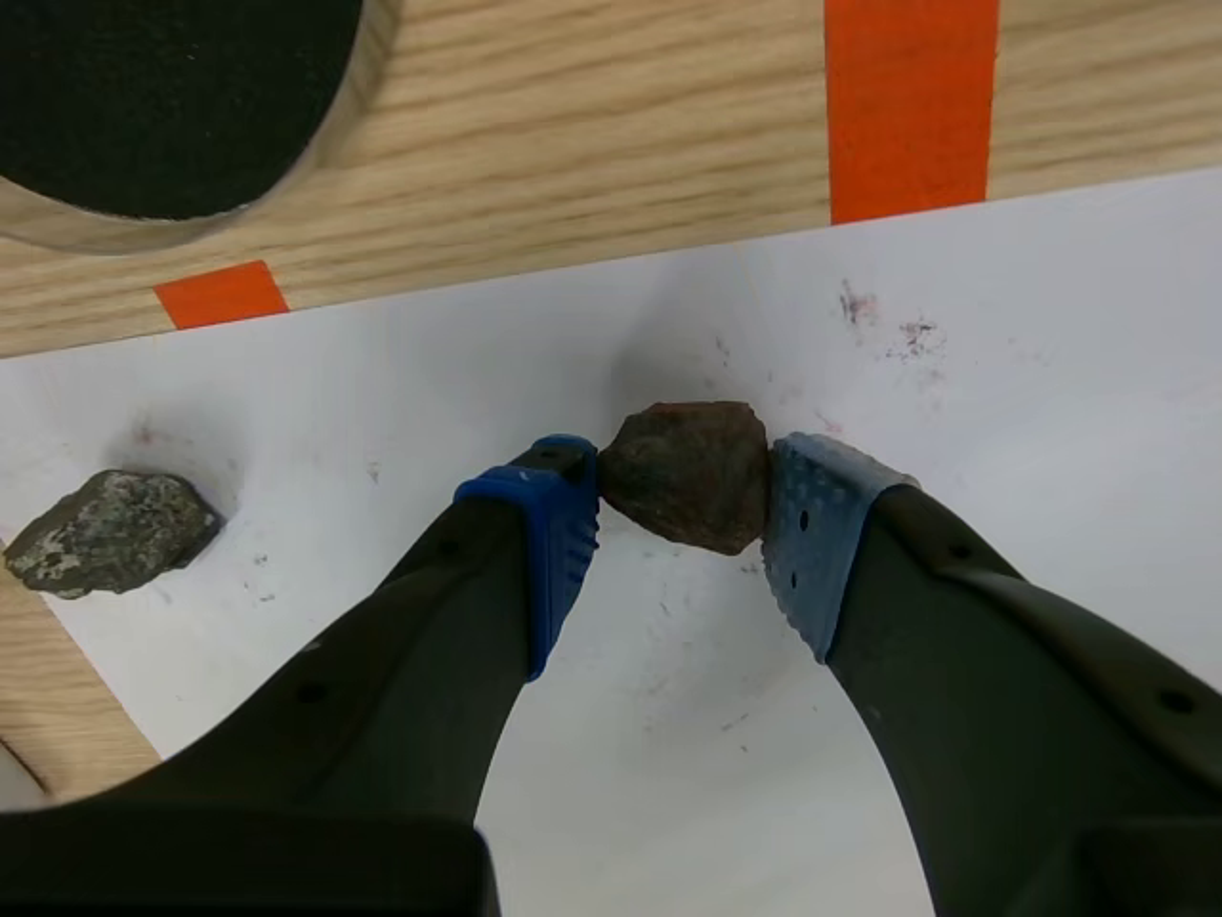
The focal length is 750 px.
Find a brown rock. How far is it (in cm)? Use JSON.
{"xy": [690, 459], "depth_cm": 12.7}
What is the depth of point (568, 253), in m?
0.11
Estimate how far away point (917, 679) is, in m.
0.10
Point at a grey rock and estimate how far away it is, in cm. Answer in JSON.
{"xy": [113, 532], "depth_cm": 12.1}
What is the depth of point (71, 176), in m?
0.10
